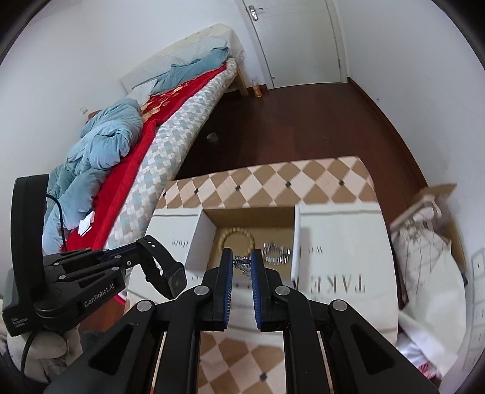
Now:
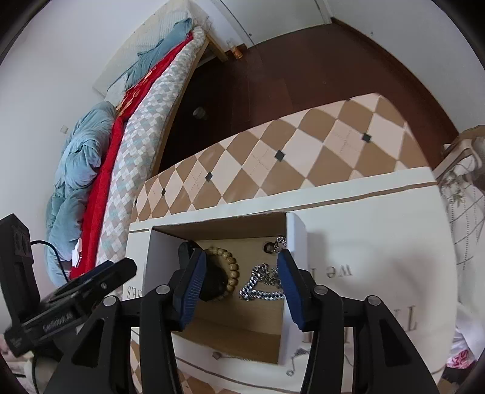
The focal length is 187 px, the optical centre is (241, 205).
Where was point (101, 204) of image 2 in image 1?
[126, 187]
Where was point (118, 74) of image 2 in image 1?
[148, 77]
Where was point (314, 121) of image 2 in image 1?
[312, 169]
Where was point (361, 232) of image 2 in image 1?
[329, 231]
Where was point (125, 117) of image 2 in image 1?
[158, 122]
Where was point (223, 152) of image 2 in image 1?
[250, 175]
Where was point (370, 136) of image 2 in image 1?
[343, 182]
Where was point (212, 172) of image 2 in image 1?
[240, 186]
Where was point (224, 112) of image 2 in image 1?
[235, 143]
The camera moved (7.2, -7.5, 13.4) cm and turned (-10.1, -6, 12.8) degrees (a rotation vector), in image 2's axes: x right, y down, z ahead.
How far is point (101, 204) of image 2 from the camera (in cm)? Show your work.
In image 1: (126, 187)
Lens distortion: too large to triangulate
Estimated depth ≈ 45.9 cm
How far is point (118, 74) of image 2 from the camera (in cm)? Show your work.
In image 1: (148, 77)
Lens distortion: too large to triangulate
Estimated depth ≈ 135.9 cm
